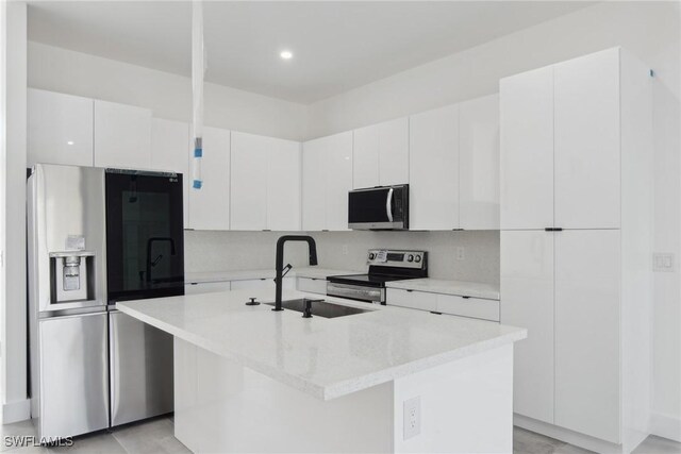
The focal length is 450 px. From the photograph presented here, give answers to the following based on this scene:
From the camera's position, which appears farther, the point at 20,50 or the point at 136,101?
the point at 136,101

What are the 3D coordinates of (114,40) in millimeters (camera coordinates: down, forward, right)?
(-1554, 3773, -1887)

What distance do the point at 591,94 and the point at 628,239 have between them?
0.89 m

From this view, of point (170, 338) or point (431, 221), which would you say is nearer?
point (170, 338)

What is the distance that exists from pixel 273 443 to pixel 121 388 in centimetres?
162

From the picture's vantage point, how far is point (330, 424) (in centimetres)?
160

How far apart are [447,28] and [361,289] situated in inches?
89.7

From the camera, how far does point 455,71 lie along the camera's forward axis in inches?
160

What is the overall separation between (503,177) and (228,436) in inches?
92.0

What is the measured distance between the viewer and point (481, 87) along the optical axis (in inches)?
153

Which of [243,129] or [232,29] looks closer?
[232,29]

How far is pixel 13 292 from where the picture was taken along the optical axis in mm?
3160

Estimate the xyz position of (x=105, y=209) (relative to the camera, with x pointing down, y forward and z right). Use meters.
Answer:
(-0.11, 2.98, -1.55)

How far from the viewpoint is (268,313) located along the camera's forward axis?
7.49 ft

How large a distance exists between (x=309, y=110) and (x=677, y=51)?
3.83 meters

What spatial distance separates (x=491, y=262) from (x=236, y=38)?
2.79 meters

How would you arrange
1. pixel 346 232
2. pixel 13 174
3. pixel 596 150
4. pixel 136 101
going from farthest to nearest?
1. pixel 346 232
2. pixel 136 101
3. pixel 13 174
4. pixel 596 150

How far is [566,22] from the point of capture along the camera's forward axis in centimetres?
332

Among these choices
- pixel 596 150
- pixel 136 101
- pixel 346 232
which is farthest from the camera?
pixel 346 232

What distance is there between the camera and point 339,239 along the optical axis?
5.25 metres

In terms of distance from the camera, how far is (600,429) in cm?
263

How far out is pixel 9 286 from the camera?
3150 millimetres

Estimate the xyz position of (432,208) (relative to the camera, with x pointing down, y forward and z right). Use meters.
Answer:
(-0.15, 3.81, 0.77)
